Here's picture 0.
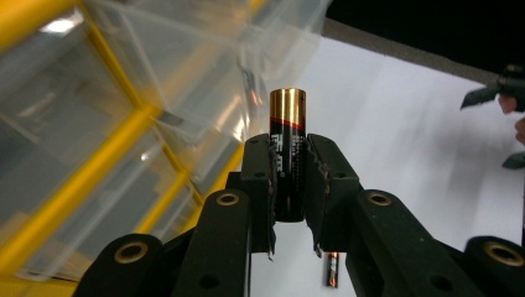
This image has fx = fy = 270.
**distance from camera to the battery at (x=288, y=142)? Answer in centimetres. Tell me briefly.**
Estimated at 9.1 centimetres.

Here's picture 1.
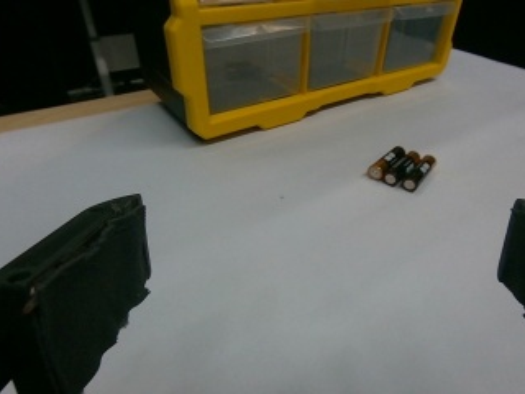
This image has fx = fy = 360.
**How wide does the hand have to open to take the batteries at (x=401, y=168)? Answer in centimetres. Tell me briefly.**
Best guess: 4.2 centimetres.

